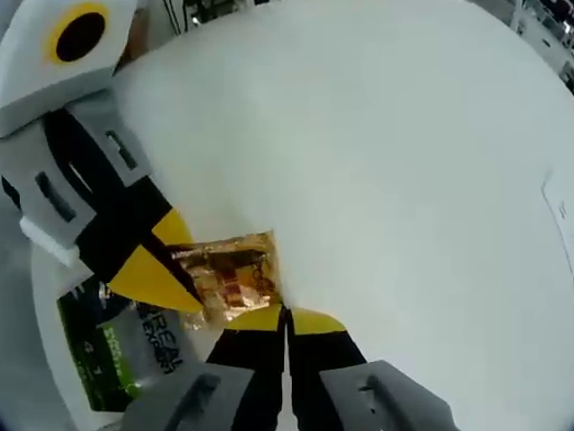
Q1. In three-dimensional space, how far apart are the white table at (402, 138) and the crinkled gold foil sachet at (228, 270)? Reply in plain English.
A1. Between the white table at (402, 138) and the crinkled gold foil sachet at (228, 270), the distance is 14.7 cm.

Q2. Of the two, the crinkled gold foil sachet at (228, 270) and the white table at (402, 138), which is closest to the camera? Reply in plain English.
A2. Comparing how far the crinkled gold foil sachet at (228, 270) and the white table at (402, 138) are from the camera, the nearer is the crinkled gold foil sachet.

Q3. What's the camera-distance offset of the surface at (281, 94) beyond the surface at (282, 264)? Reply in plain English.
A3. Depth-wise, the surface at (281, 94) exceeds the surface at (282, 264) by 4.3 cm.

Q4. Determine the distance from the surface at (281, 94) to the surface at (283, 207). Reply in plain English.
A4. Between the surface at (281, 94) and the surface at (283, 207), the distance is 10.1 cm.

